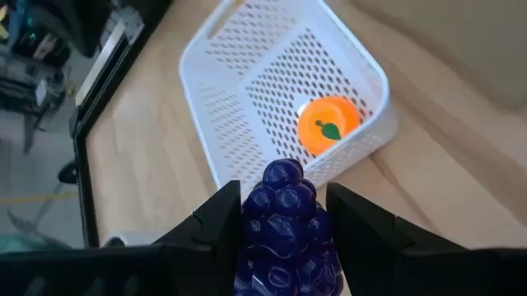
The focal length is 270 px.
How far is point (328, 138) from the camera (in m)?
0.208
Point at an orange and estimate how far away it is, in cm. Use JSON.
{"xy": [330, 118], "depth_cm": 21.0}
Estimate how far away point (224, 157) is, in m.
0.239
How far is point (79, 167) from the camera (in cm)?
58.1
